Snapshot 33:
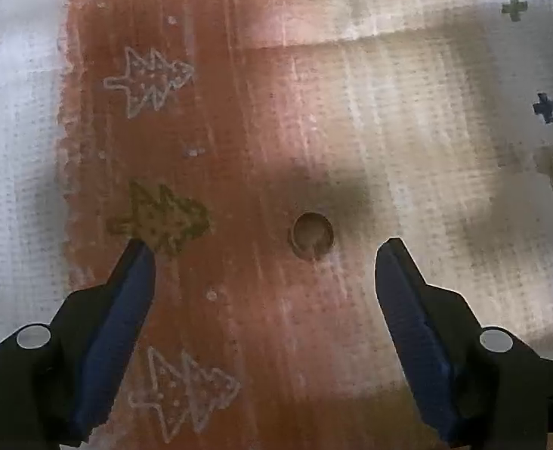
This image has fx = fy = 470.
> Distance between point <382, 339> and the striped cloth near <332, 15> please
About 14.8 cm.
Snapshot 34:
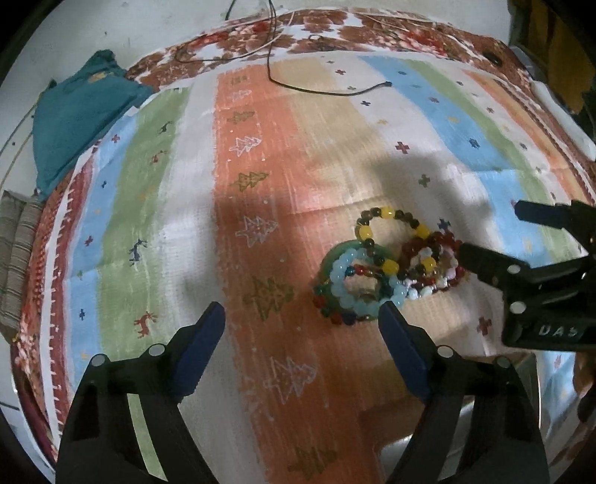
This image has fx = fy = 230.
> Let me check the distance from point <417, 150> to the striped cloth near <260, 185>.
About 19.9 cm.
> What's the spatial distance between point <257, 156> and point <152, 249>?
About 16.1 cm.
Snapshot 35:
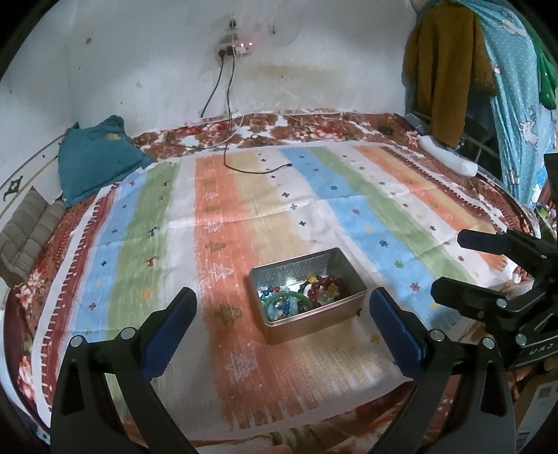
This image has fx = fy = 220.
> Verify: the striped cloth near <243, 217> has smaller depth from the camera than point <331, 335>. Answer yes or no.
No.
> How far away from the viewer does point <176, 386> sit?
About 19.1 cm.
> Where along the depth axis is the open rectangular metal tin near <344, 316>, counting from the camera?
About 27.9 cm.
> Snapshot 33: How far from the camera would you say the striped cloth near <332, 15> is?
About 20.3 cm.
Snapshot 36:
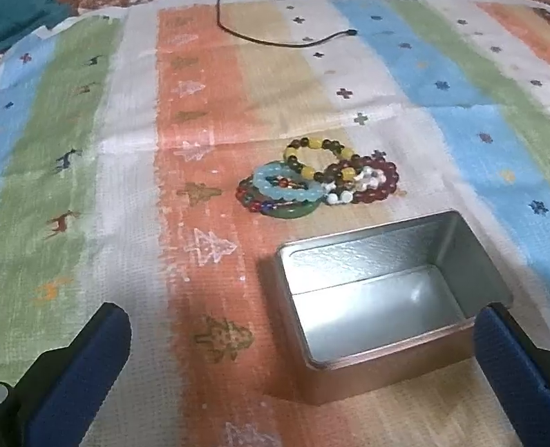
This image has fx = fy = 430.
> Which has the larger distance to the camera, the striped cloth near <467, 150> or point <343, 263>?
The striped cloth near <467, 150>.
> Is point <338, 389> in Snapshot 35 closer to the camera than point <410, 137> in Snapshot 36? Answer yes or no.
Yes.
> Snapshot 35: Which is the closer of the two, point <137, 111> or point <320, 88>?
Point <137, 111>.
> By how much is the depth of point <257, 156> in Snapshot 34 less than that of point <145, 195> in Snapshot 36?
13.4 cm.
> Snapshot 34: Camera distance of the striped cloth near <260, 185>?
About 23.6 cm.
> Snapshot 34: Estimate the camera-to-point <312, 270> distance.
About 19.7 cm.
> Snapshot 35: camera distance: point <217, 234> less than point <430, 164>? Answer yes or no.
Yes.
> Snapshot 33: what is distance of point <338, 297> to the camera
About 18.5 cm.
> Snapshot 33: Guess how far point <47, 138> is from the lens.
About 18.9 cm.
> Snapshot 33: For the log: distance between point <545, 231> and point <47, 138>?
About 23.1 cm.
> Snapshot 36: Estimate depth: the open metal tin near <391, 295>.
About 32.1 cm.
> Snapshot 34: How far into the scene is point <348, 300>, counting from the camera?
About 16.4 cm.
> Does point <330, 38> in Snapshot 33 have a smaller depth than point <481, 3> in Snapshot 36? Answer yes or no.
Yes.
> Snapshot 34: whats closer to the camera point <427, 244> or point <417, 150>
Point <427, 244>.
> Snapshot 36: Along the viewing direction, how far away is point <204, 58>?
About 56.3 cm.
